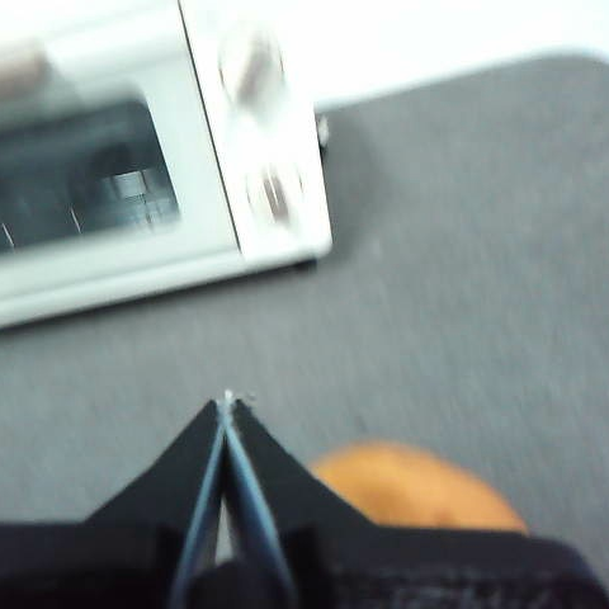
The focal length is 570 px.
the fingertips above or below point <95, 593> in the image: above
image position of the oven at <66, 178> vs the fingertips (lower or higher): higher
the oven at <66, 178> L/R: left
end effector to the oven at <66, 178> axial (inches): 10.0
